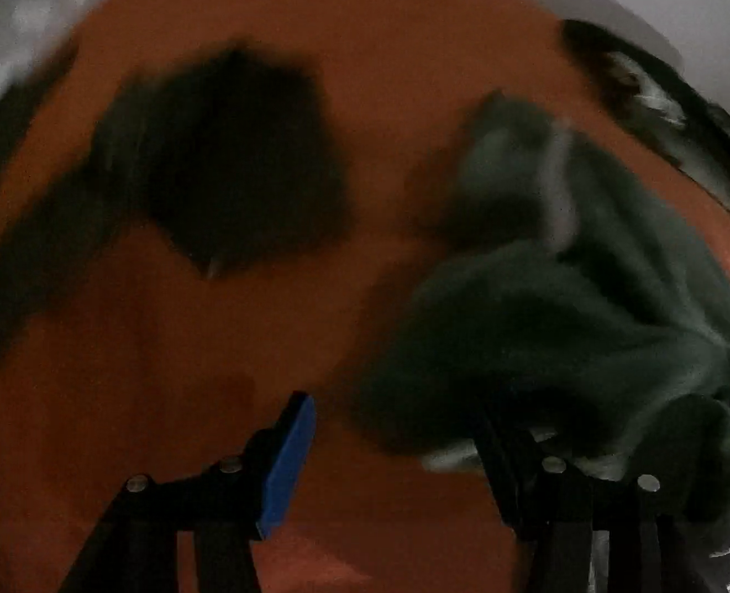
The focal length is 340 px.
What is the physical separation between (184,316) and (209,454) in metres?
0.057

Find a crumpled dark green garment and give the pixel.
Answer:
[578,299]

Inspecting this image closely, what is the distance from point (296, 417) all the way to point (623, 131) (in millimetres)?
376

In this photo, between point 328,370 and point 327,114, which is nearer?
point 328,370

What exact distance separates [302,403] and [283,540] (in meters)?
0.062

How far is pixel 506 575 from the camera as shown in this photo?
0.106 metres

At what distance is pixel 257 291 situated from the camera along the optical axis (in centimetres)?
13.8

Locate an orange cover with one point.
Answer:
(395,99)

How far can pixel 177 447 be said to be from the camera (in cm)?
11.2

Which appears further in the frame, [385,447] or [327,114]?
[327,114]

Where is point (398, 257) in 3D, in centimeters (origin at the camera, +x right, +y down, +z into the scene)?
(1.5, -1.8, 15.4)

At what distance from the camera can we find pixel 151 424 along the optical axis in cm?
11.4

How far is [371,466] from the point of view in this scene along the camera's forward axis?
120 millimetres

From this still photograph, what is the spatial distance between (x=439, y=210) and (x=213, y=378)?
13.2 centimetres

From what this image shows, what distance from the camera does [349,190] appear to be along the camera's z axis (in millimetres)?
165

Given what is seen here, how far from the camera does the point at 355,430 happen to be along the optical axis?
4.90 inches

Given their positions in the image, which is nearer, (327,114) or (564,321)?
(564,321)

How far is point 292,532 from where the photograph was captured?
0.108m

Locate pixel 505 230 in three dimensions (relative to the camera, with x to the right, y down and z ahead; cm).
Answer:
(7.2, -3.5, 16.2)
